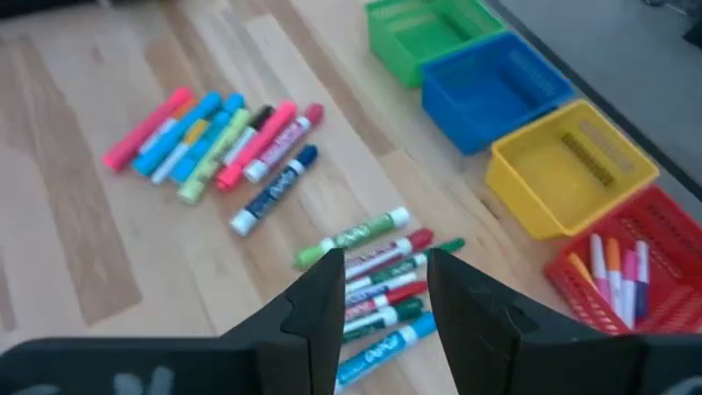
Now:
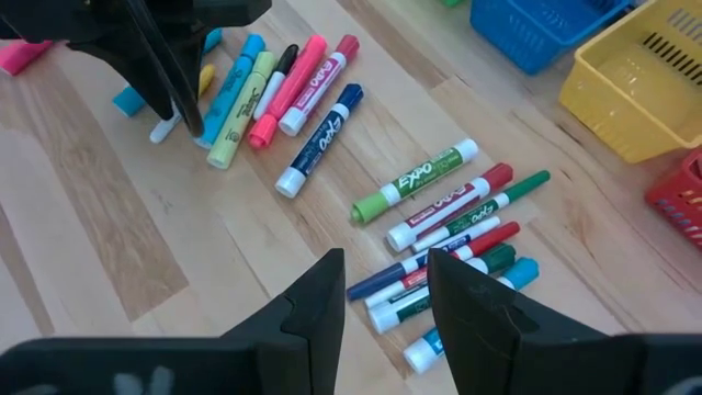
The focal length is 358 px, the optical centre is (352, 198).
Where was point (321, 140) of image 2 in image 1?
[276, 191]
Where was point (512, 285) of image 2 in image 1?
[417, 334]
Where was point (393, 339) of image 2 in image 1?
hidden
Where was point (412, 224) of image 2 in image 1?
hidden
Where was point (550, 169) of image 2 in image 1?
[466, 237]
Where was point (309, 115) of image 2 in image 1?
[272, 168]
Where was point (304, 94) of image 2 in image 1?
[268, 149]
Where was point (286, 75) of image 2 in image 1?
[257, 130]
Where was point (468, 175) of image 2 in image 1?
[397, 235]
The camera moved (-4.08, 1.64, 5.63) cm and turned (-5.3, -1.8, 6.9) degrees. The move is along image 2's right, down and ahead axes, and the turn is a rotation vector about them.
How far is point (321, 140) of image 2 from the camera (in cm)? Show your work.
In image 1: (276, 191)
Lens distortion: small
Without the rotation = (276, 191) rotated by (5.3, 1.8, -6.9) degrees = (285, 166)
Shift in x = 285 - 321 = -36 px
Pixels from centre = 285 - 352 = -67 px
Depth = (focal length * move right - pixels from centre * move ahead) / shift = (358 * (-4.08) - (-67) * 5.63) / (-36) = (-1460.64 - (-377.21)) / (-36) = -1083.43 / (-36) = 30.1 cm
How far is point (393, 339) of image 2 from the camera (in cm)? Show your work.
In image 1: hidden, so can't triangulate
Estimated depth: about 25.6 cm
